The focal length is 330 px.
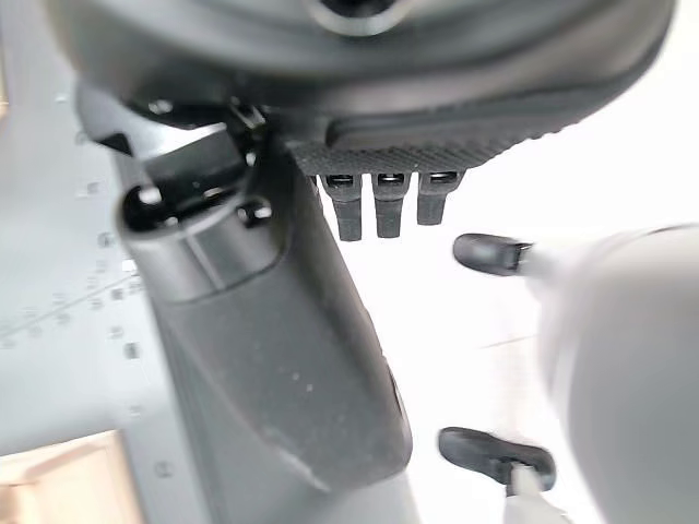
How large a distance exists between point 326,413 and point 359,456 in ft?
0.092

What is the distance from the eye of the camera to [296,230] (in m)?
0.064

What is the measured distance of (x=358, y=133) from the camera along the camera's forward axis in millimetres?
65

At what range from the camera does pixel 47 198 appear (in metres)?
0.266

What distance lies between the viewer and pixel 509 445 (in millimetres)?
537

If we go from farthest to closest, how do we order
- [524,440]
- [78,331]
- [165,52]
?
[524,440] → [78,331] → [165,52]

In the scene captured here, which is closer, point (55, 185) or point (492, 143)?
point (492, 143)

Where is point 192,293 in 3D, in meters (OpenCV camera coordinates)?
(-0.029, 0.004, 0.060)

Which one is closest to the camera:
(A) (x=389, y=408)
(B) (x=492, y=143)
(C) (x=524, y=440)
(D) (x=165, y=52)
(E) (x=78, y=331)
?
(D) (x=165, y=52)

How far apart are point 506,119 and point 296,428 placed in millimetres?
85

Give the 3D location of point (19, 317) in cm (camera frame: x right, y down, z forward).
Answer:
(-27.5, 3.8, 27.3)

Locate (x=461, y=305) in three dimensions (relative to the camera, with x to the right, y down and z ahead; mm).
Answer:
(193, 58, 570)

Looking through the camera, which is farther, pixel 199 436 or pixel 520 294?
pixel 520 294

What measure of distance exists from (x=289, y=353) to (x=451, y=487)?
63.9cm

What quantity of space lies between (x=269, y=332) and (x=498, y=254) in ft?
1.739

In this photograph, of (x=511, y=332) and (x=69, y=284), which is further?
(x=511, y=332)

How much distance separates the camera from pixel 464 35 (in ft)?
0.160

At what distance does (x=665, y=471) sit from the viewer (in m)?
0.164

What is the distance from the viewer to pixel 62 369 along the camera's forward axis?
0.839 ft

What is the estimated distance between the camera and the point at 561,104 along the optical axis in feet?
0.197

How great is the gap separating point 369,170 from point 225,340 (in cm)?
5.5

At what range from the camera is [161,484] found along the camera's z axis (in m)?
0.254

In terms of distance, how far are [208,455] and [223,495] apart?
0.120ft
